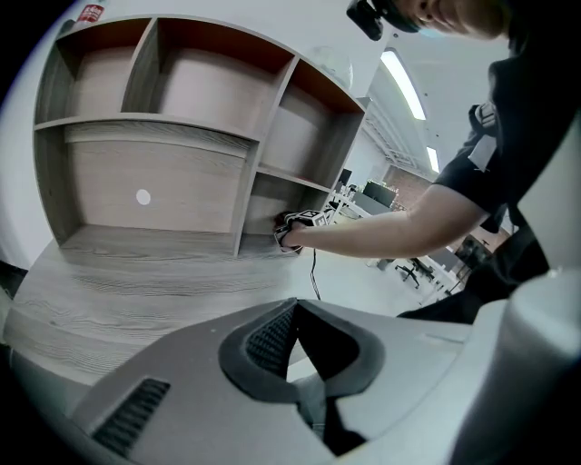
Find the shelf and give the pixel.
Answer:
(154, 238)

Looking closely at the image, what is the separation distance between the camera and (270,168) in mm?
348

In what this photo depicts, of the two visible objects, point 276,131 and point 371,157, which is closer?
point 276,131

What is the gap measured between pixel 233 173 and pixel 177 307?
15.39 inches

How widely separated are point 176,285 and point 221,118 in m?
0.448

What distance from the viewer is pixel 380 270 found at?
2209 mm

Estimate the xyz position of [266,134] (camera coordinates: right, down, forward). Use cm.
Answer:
(-5.5, -21.1, 25.9)

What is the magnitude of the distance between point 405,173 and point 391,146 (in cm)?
111.0

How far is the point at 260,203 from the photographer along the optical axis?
0.498 meters

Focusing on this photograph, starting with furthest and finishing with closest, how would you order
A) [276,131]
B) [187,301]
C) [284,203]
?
[284,203]
[276,131]
[187,301]

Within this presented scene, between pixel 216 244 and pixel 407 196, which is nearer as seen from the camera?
pixel 216 244

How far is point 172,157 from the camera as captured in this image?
28.0 centimetres

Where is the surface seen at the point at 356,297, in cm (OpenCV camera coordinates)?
(26.0, 26.5, 49.4)

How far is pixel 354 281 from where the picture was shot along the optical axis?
1.897 feet

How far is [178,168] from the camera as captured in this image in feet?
1.004

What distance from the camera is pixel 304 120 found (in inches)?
14.98

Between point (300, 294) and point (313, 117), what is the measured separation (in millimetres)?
581

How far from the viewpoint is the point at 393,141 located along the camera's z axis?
279.3 cm
